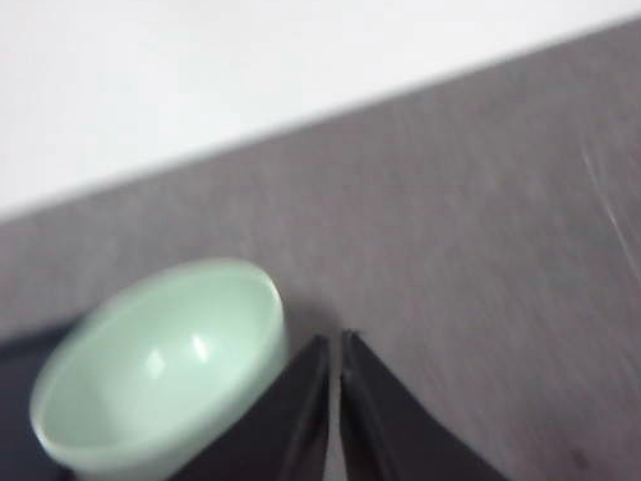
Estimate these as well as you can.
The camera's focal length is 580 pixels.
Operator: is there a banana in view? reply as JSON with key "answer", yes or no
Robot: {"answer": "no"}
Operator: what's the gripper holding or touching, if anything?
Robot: It doesn't appear to be holding anything.
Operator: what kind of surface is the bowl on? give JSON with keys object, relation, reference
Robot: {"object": "pale green bowl", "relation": "on", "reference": "grey surface"}
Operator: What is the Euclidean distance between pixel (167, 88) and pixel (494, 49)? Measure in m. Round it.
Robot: Somewhere around 0.40 meters.
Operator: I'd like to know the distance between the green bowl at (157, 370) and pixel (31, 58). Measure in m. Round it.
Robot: Somewhere around 0.49 meters.
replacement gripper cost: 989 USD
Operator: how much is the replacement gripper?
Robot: 989 USD
